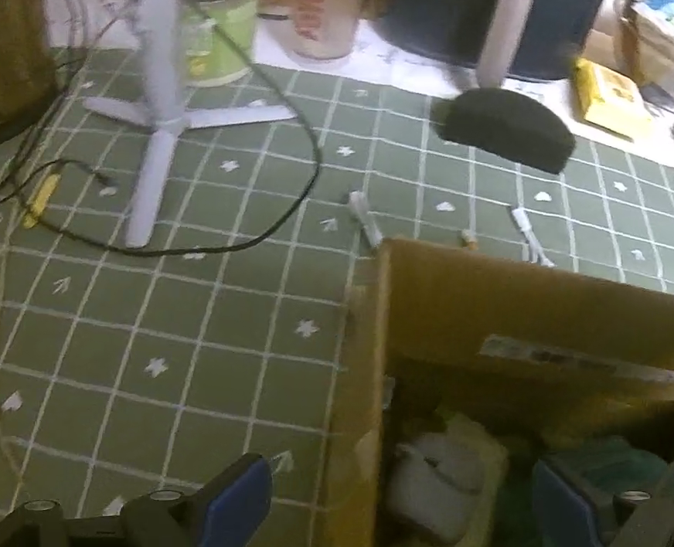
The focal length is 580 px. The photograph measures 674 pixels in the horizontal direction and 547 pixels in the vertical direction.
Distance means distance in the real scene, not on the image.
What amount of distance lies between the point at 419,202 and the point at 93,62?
399 mm

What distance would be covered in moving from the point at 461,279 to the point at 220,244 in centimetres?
23.9

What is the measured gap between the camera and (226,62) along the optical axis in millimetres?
546

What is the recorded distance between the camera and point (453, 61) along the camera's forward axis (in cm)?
63.8

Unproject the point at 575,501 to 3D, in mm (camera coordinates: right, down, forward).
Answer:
(46, 44, 99)

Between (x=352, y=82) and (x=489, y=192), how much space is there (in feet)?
0.646

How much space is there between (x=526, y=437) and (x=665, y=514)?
0.280 m

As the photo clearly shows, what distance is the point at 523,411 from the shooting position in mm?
334

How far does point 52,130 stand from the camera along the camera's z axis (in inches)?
19.82

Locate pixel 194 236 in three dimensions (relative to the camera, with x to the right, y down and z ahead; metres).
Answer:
(-0.112, -0.030, 0.444)

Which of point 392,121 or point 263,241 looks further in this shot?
point 392,121

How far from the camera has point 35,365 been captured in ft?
1.188

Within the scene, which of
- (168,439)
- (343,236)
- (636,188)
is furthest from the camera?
(636,188)

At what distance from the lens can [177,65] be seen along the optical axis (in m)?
0.430

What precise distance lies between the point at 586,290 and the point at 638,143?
0.472 meters

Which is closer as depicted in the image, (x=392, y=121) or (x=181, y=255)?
(x=181, y=255)

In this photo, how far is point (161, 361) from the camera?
37.7 centimetres

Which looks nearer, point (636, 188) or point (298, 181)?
point (298, 181)

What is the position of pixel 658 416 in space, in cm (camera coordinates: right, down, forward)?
(20.5, 8.8, 31.9)

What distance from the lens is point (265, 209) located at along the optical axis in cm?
46.8

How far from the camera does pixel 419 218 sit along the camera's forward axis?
1.582ft

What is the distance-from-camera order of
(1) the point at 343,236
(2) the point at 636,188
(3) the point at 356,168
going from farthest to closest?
(2) the point at 636,188 → (3) the point at 356,168 → (1) the point at 343,236

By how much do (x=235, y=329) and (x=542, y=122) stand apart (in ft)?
1.176
